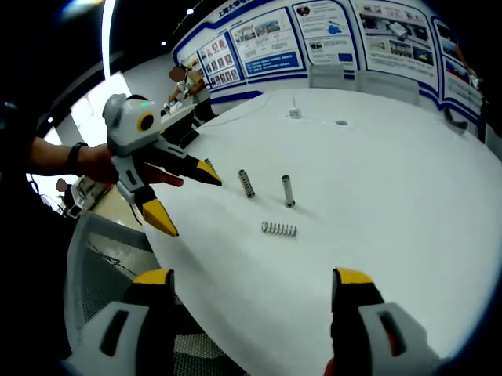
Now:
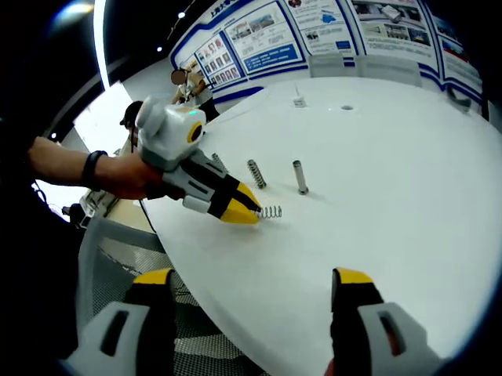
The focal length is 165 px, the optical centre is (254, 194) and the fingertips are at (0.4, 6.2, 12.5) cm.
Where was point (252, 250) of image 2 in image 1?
[240, 256]
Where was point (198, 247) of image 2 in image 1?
[186, 249]
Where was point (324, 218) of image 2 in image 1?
[309, 231]
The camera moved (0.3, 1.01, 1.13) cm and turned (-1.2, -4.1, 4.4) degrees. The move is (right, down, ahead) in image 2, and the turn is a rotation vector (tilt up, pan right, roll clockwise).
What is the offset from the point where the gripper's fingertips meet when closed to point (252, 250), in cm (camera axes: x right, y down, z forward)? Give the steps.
Match in image 1: (240, 256)
Lens distortion: small
With the camera's turn undone = (240, 256) rotated by (1.2, 4.1, -4.4) degrees = (257, 252)
Disparity in x = 257 − 252 = 5 px, too small to triangulate
Depth ≈ 22.1 cm
Right of the camera ≈ -0.3 cm
Down from the camera ≈ 7.8 cm
Offset = (right, down, depth) − fingertips = (-0.3, 7.8, 22.1) − (0.4, 6.2, 12.5) = (-0.7, 1.6, 9.6) cm
Would the fingertips close on that exact spot? no
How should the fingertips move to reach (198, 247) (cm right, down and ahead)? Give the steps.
Match in image 1: (186, 249)
Lens distortion: small
With the camera's turn undone = (186, 249) rotated by (1.2, 4.1, -4.4) degrees = (204, 248)
Disparity in x = 204 − 198 = 6 px, too small to triangulate
Depth ≈ 26.0 cm
Right of the camera ≈ -9.5 cm
Down from the camera ≈ 9.2 cm
Offset = (right, down, depth) − fingertips = (-9.5, 9.2, 26.0) − (0.4, 6.2, 12.5) = (-9.9, 3.0, 13.5) cm
Would the fingertips close on that exact spot? no
